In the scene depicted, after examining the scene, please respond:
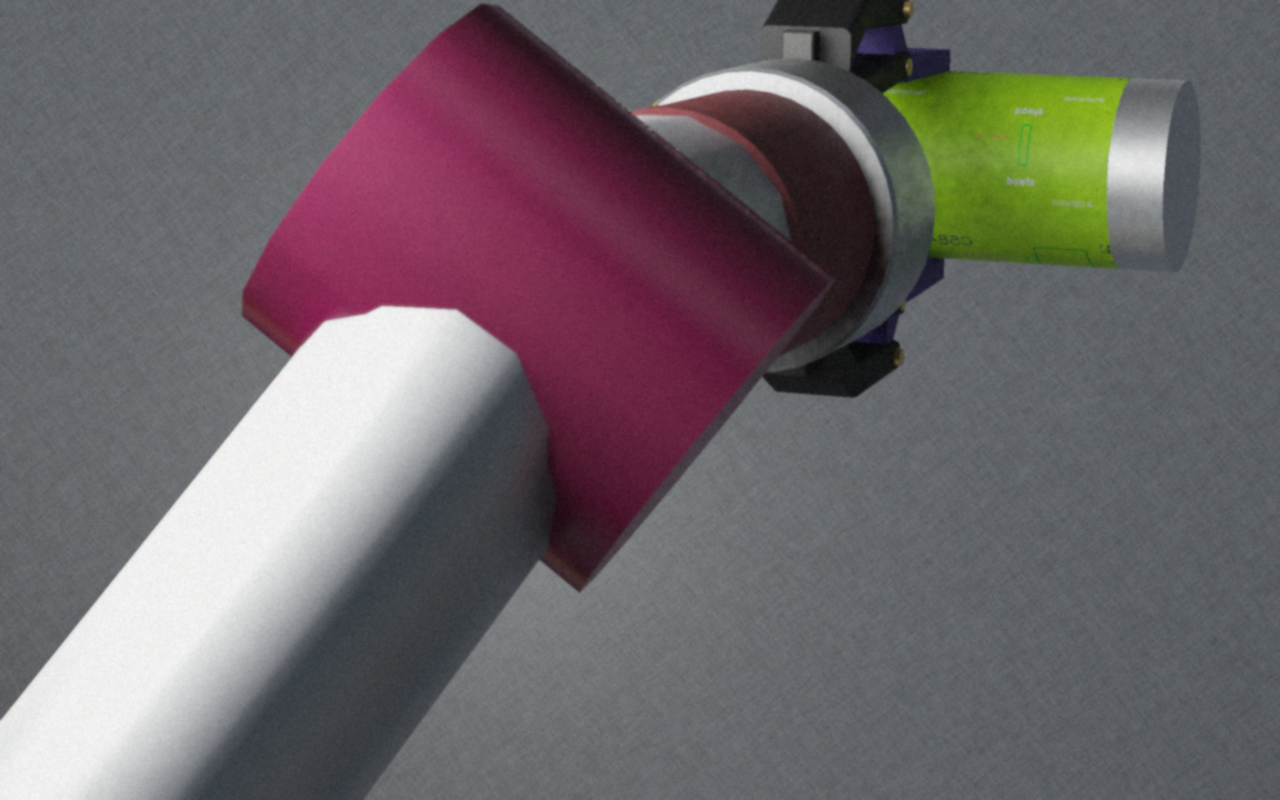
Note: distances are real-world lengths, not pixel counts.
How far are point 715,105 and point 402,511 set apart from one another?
16.6 cm

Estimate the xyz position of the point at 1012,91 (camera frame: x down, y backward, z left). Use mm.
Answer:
(-85, -850, -102)

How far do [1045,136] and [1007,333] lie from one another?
0.99m

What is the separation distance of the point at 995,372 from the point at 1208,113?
0.655 feet

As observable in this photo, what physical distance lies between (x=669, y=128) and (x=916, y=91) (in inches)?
8.19

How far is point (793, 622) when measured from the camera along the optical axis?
5.933 feet

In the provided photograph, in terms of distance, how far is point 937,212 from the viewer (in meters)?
0.85

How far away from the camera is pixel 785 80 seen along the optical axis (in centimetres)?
73.6

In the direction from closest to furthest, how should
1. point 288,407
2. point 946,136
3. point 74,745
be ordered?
1. point 74,745
2. point 288,407
3. point 946,136

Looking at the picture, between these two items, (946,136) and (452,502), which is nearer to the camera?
(452,502)

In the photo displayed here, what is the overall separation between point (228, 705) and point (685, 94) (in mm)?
248

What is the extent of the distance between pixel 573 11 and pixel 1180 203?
101.9 centimetres

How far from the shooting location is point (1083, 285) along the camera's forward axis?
1.82 metres

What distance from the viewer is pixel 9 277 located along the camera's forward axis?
5.990ft

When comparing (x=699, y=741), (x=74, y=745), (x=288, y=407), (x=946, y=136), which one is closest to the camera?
(x=74, y=745)

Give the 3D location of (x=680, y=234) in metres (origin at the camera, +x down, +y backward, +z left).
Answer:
(-0.032, -0.593, -0.008)

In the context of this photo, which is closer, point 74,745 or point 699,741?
point 74,745

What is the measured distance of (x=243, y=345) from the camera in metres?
1.82

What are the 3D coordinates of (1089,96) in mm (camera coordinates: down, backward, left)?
(-82, -842, -122)

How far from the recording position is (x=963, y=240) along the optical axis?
0.86 metres

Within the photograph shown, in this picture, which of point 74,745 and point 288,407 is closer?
point 74,745

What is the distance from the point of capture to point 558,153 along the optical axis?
1.945ft

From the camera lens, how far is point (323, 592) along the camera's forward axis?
562 millimetres
